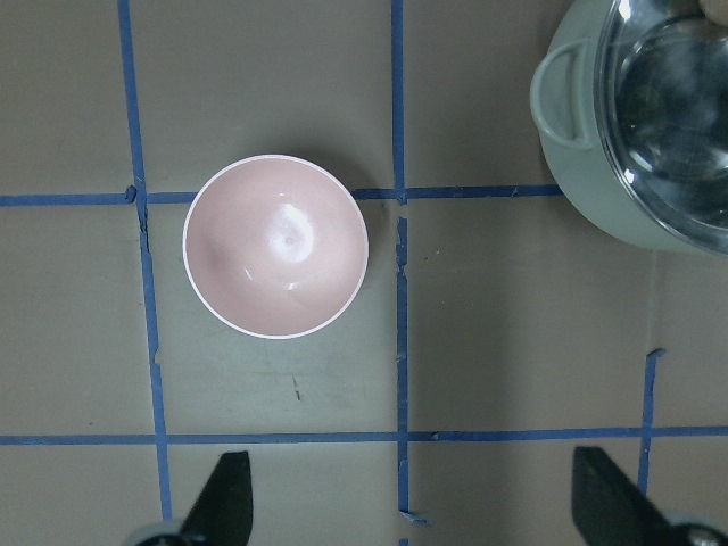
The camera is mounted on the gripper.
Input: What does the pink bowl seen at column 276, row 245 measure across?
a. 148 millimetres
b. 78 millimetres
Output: a
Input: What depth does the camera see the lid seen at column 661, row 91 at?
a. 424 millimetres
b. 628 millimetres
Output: a
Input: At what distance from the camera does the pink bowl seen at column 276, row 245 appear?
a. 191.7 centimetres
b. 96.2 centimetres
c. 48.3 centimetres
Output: c
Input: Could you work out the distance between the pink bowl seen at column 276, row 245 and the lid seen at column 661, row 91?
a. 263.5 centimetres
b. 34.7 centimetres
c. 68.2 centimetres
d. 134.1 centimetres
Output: b
